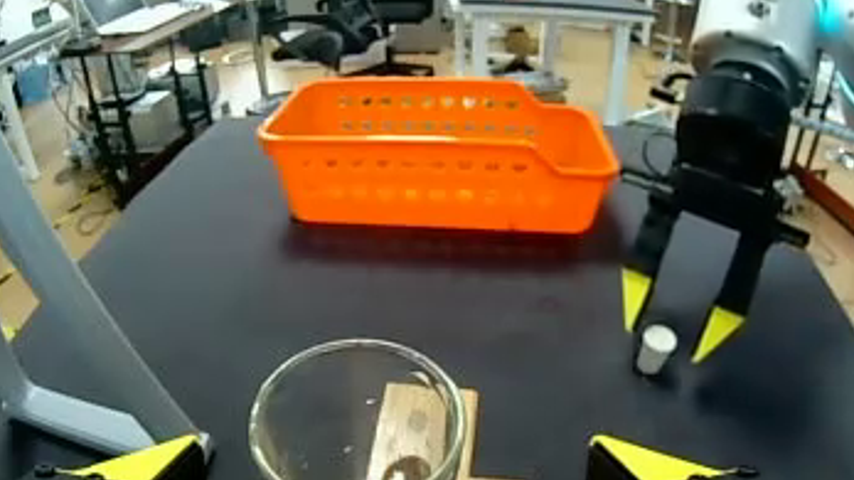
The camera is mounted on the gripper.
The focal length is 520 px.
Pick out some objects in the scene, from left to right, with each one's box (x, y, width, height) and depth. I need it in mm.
1. orange plastic basket: [258, 76, 362, 158], 384 mm
2. small white cylinder: [635, 325, 42, 52], 288 mm

